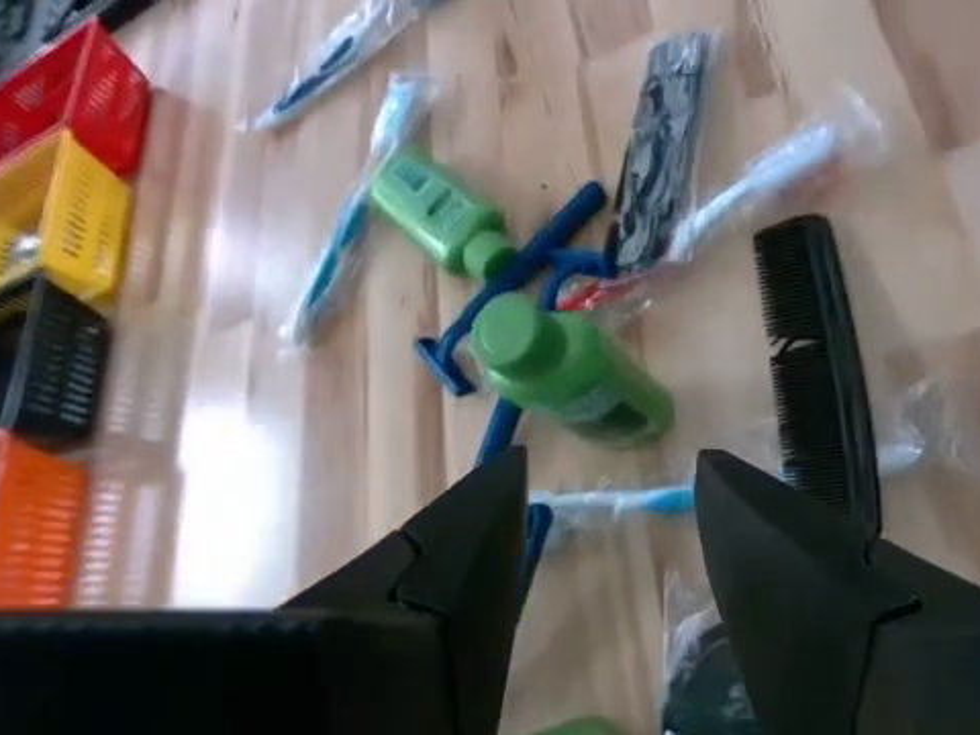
Prompt: What gripper opening do I need for the green bottle at pixel column 556, row 366 (inches)?
Response: 1.1

Prompt: how far away is the small black comb at pixel column 823, row 411 from the green bottle at pixel column 556, row 366
(in inches)
Response: 3.9

Prompt: At what distance from the camera does the green bottle at pixel column 556, row 366 appear (inches)?
Response: 7.3

